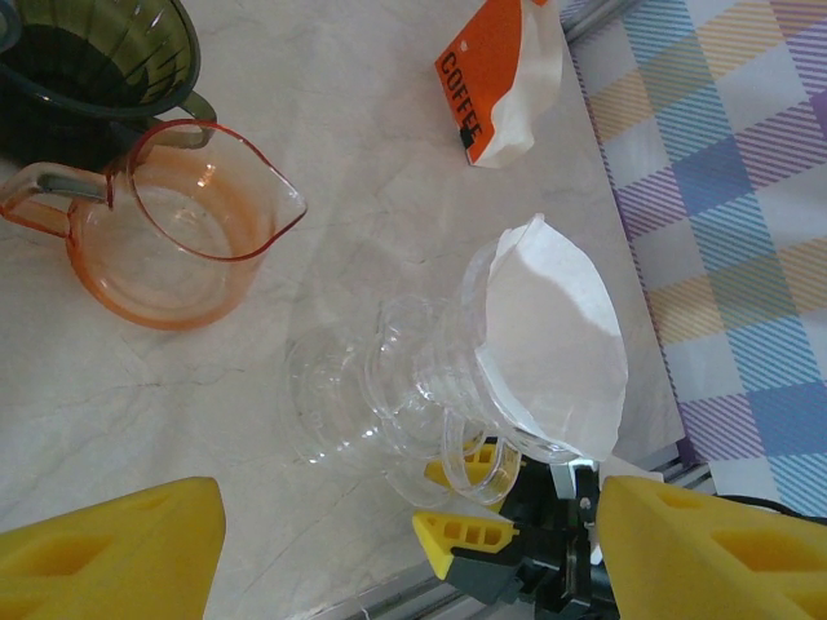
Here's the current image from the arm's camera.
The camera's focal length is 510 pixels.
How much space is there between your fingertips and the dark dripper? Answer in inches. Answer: 12.2 in
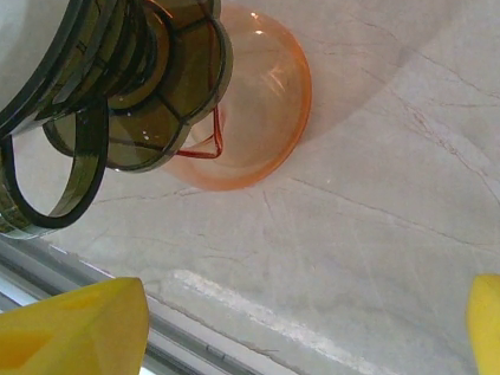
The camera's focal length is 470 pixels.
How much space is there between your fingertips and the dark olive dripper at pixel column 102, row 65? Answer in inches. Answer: 3.4 in
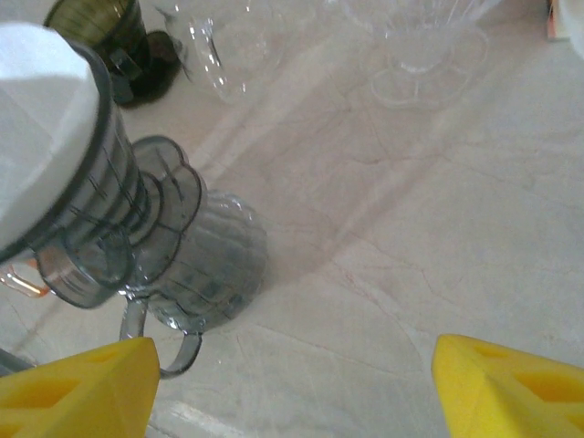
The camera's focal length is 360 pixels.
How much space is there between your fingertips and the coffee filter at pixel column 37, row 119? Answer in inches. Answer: 4.3 in
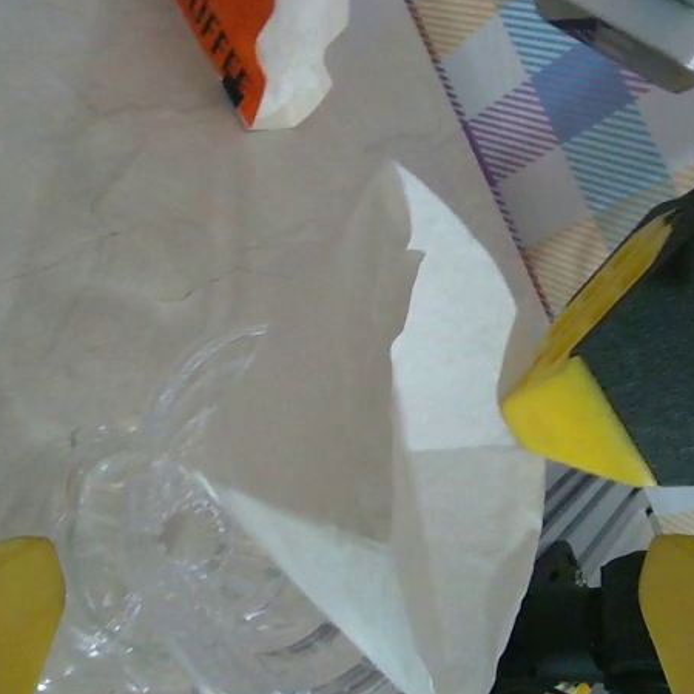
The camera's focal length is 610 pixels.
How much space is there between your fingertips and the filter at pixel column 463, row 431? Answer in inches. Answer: 2.9 in
